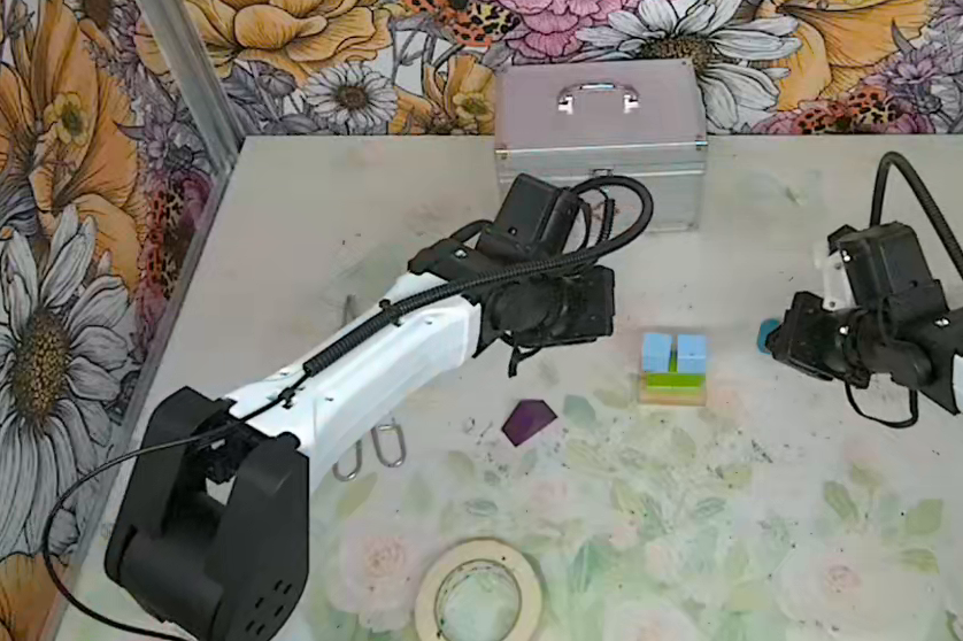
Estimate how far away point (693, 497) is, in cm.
90.5
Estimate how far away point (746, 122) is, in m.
1.263
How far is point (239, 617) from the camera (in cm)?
44.9
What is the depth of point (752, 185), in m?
1.187
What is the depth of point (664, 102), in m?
1.054
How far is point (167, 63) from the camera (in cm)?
109.5
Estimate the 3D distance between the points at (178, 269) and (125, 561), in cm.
73.1
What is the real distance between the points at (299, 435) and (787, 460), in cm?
60.3
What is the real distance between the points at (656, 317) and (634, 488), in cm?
21.1
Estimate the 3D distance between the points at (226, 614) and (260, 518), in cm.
5.5
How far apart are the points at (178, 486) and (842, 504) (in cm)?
66.3
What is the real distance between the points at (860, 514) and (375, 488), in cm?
50.2
